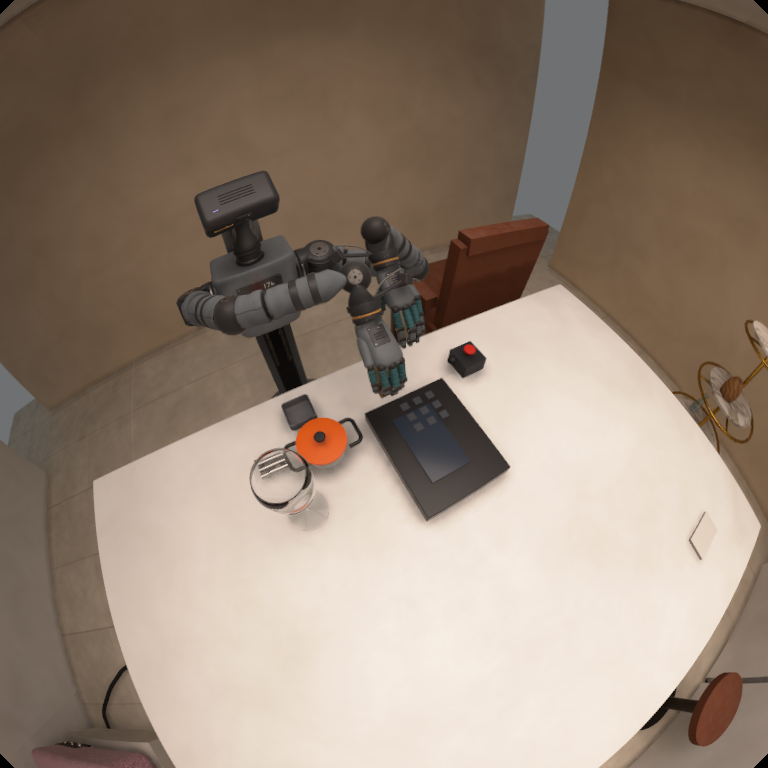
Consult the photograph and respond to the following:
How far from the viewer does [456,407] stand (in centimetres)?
82.3

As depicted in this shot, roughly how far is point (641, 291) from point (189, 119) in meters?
3.233

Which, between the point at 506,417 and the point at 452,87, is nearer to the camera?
the point at 506,417

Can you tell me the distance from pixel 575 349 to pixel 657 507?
60.6 centimetres

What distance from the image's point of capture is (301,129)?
147.7 cm

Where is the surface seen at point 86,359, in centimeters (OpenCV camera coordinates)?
(-227.6, -18.7, 170.8)

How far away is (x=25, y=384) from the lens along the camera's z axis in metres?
1.415

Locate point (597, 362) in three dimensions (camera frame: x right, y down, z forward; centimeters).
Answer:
(75.3, -7.6, 96.0)

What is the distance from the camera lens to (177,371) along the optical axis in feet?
6.341

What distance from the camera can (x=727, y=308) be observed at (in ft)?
3.970

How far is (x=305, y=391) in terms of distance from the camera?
901mm

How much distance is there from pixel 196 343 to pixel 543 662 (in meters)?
2.553

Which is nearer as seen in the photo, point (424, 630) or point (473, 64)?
point (424, 630)

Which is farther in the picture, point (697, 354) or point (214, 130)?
point (697, 354)

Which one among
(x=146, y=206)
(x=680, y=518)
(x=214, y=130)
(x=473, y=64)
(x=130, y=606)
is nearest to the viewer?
(x=130, y=606)

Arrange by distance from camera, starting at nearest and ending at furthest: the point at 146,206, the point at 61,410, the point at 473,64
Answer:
the point at 146,206, the point at 473,64, the point at 61,410

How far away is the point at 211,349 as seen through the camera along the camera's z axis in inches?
80.49

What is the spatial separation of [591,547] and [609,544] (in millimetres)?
60

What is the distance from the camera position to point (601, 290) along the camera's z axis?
2219 millimetres

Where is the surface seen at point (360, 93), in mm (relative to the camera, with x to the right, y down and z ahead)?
(-147, -1816, 1427)

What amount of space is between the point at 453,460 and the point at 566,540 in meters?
0.359

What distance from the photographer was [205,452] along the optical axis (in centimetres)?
78.1

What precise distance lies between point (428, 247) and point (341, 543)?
8.691 feet
